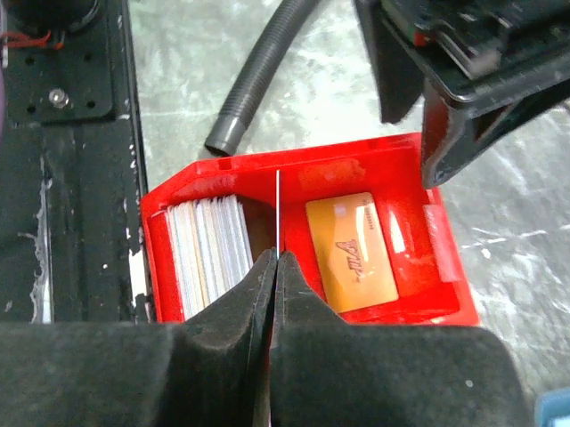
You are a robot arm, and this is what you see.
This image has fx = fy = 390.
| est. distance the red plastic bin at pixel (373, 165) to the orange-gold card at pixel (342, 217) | 6.0 cm |
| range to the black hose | 29.0 cm |
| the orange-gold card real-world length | 8.5 cm |
